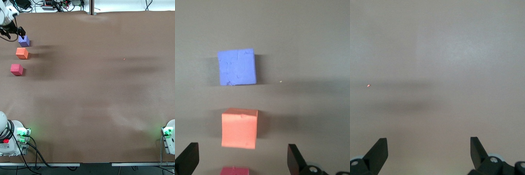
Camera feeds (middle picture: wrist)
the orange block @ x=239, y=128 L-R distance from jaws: left by 1.3 centimetres
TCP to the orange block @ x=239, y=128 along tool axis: 10.2 centimetres
